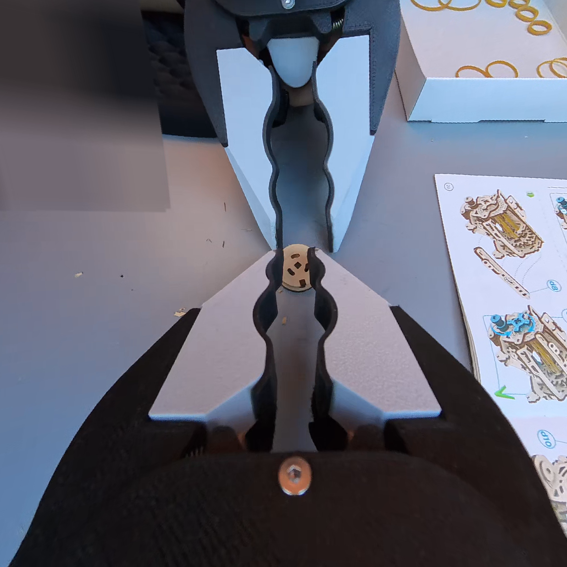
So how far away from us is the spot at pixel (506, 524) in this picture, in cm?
4.3 cm from the camera.
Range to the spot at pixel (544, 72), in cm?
Estimated at 22.8 cm.
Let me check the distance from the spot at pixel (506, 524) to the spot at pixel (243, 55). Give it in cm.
They're about 17.4 cm apart.
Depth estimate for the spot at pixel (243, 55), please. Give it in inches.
About 5.1 in.
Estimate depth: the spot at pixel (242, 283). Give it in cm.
Close to 10.9 cm.
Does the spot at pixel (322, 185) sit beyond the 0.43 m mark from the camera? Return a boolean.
false
